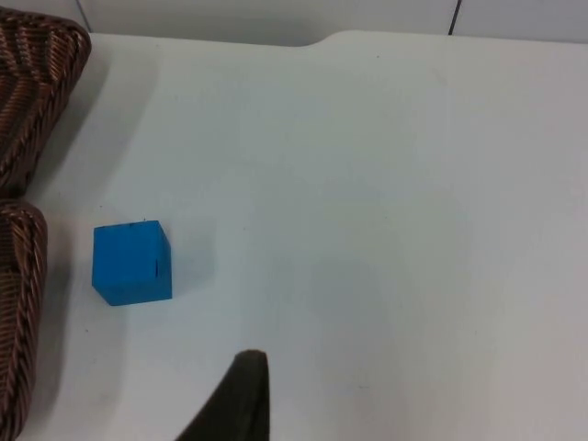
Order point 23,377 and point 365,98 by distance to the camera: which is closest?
Point 23,377.

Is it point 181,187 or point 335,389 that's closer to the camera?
Point 335,389.

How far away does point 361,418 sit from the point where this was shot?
Approximately 16.6 inches.

